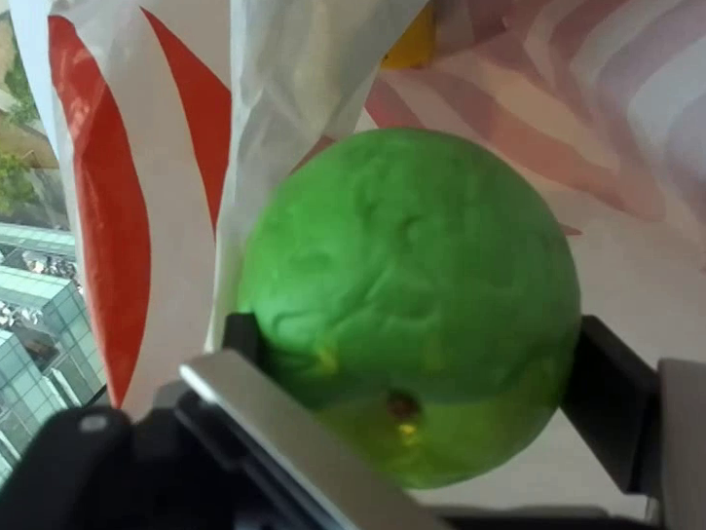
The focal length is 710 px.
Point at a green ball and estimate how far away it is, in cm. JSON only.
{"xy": [409, 284], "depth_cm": 12.8}
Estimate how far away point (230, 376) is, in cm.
11.9
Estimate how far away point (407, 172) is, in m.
0.140
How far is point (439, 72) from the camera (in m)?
0.349
